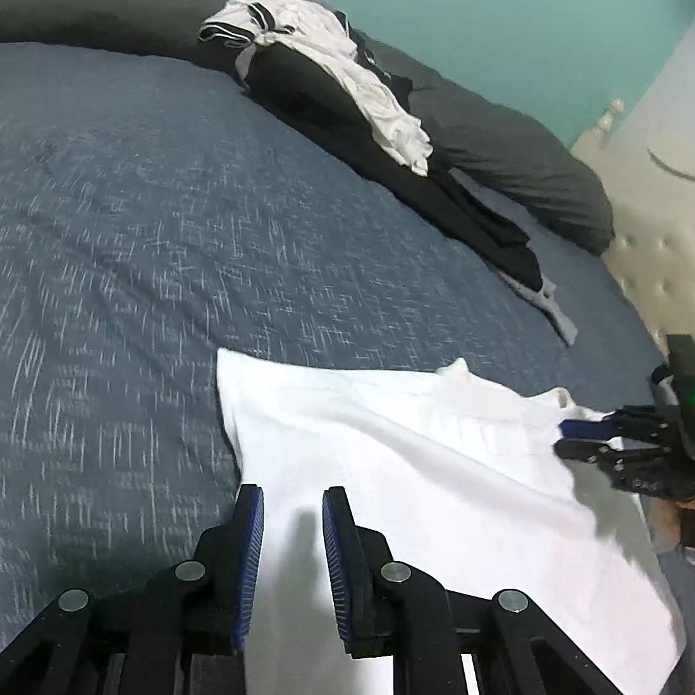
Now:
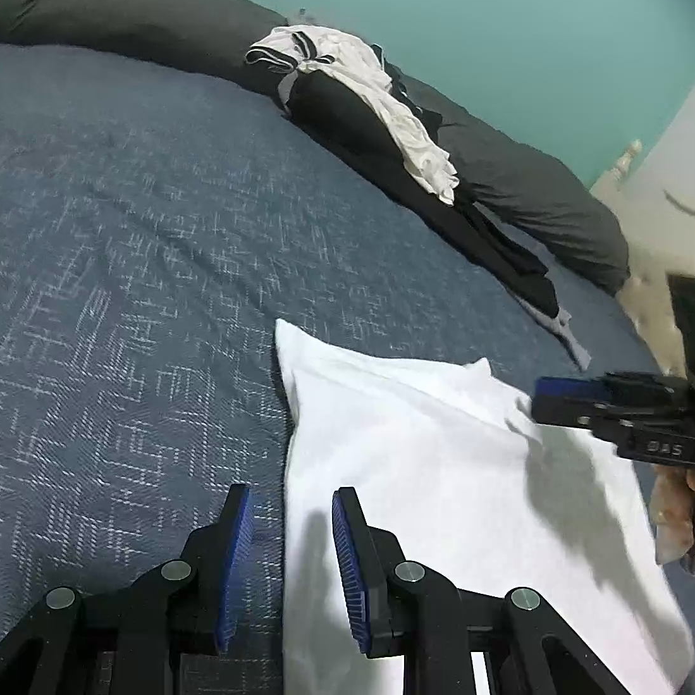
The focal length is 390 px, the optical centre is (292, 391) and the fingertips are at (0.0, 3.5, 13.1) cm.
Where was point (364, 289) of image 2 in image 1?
[327, 290]
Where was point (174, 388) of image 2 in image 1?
[116, 450]
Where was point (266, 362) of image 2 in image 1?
[213, 402]
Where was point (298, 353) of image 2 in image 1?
[242, 389]
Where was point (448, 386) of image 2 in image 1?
[421, 398]
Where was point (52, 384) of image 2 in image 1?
out of view
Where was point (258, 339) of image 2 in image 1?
[206, 375]
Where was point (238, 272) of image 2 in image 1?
[182, 295]
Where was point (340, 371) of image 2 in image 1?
[296, 403]
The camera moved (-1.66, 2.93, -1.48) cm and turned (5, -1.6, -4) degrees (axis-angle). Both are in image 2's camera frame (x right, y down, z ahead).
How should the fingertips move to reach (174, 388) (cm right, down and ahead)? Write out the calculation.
In image 1: (116, 450)
Lens distortion: large, but it has little effect on this depth
With the camera's turn undone = (116, 450) rotated by (-5, 1.6, 4) degrees = (121, 472)
Disparity in y = 472 − 388 = 84 px
Pixels from centre = 472 − 391 = 81 px
Depth = (focal length × move down − pixels from centre × move ahead) ÷ disparity = (390 × 2.93 − 81 × (-1.48)) ÷ 84 = (1142.7 − (-119.88)) ÷ 84 = 1262.58 ÷ 84 = 15.0 cm
Right of the camera ≈ -4.7 cm
Down from the camera ≈ -0.1 cm
Offset = (right, down, depth) − fingertips = (-4.7, -0.1, 15.0) − (0.0, 3.5, 13.1) = (-4.7, -3.6, 1.9) cm
Between the fingers? no
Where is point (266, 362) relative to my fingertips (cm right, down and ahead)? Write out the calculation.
In image 1: (213, 402)
Lens distortion: small
With the camera's turn undone = (213, 402) rotated by (-5, 1.6, 4) degrees = (222, 431)
Disparity in y = 431 − 362 = 69 px
Pixels from centre = 431 − 391 = 40 px
Depth = (focal length × move down − pixels from centre × move ahead) ÷ disparity = (390 × 2.93 − 40 × (-1.48)) ÷ 69 = (1142.7 − (-59.2)) ÷ 69 = 1201.9 ÷ 69 = 17.4 cm
Right of the camera = (x − centre x) × depth ÷ focal length = (266 − 292) × 17.4 ÷ 390 = -1.2 cm
Down from the camera = (y − centre y) × depth ÷ focal length = (362 − 391) × 17.4 ÷ 390 = -1.3 cm
Offset = (right, down, depth) − fingertips = (-1.2, -1.3, 17.4) − (0.0, 3.5, 13.1) = (-1.2, -4.8, 4.3) cm
Between the fingers? no
